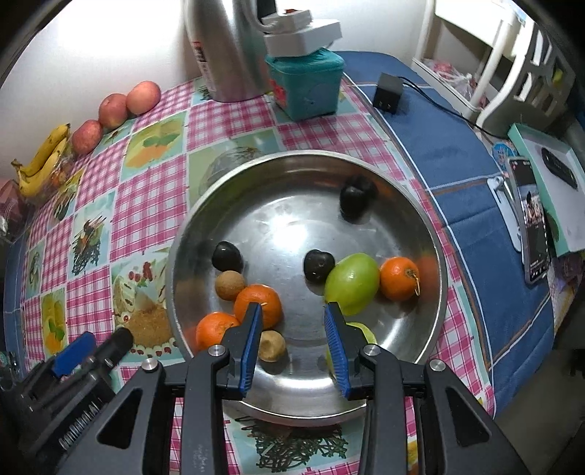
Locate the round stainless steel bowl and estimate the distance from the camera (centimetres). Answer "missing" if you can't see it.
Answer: (437, 255), 15.9 centimetres
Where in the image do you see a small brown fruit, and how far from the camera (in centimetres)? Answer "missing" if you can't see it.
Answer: (271, 345), 15.7 centimetres
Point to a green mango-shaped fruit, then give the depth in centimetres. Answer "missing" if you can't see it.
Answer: (353, 277), 15.6 centimetres
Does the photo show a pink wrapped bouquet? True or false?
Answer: False
